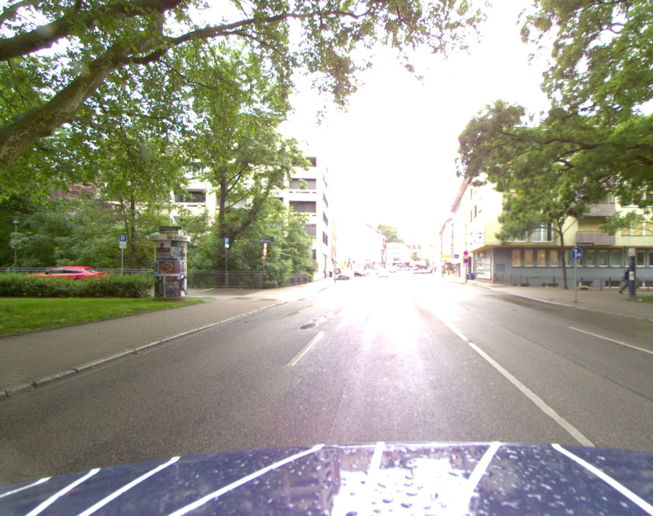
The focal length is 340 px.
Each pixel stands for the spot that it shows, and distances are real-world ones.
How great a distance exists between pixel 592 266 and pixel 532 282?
6.45m

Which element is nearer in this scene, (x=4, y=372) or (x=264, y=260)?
(x=4, y=372)

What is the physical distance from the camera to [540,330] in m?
8.38

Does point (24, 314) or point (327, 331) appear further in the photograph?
point (24, 314)

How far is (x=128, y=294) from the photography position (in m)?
18.2

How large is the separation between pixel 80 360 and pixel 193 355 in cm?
183

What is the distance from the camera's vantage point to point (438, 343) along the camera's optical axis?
712cm

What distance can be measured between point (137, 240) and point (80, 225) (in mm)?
5751

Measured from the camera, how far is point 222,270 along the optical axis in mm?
25876

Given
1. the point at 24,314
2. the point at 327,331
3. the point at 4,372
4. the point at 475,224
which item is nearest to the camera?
the point at 4,372

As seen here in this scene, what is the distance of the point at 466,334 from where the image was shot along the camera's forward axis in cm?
795

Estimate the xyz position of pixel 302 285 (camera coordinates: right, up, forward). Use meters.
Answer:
(-1.77, -2.42, 30.23)

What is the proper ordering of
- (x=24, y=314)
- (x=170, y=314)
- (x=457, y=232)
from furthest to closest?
(x=457, y=232)
(x=170, y=314)
(x=24, y=314)

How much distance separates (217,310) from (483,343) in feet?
34.1

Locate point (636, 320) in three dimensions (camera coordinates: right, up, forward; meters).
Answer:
(10.02, -2.00, 9.47)

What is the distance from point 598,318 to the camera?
10.3 meters

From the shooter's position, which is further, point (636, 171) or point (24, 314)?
point (636, 171)

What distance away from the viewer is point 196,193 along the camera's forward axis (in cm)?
4388

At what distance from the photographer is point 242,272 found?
2510 cm

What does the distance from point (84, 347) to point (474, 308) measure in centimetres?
1210

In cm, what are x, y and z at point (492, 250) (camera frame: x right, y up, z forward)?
(1737, 80, 3309)

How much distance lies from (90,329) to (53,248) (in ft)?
77.0

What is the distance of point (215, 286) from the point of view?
1050 inches
